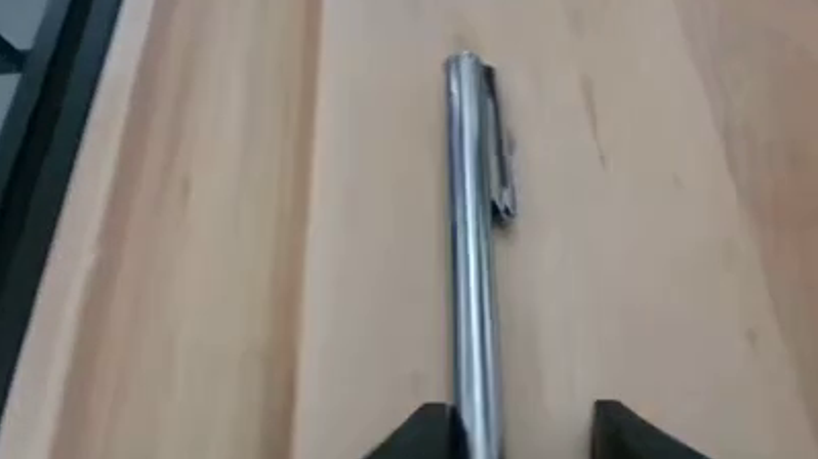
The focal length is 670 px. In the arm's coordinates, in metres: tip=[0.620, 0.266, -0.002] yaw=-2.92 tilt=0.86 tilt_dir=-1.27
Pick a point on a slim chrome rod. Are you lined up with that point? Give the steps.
Slim chrome rod: pixel (472, 273)
Spot straight below the gripper: (523, 427)
Gap right in the image: about -0.007 m
Gap up in the image: about 0.017 m
Image right, in the arm's axes = (cos(yaw), sin(yaw)) = (cos(-2.92), sin(-2.92)) = (-0.976, -0.220)
Image up, in the arm's axes = (-sin(yaw), cos(yaw)) = (0.220, -0.976)
Move = gap right * image right + gap up * image up = -0.007 * (-0.976, -0.220) + 0.017 * (0.220, -0.976) = (0.011, -0.015) m
New position = tip + move = (0.620, 0.266) + (0.011, -0.015) = (0.631, 0.251) m
Distance to move = sqrt(0.011^2 + (-0.015)^2) = 0.019 m
Lined up (within 0.02 m)? 0.019 < 0.02, so yes
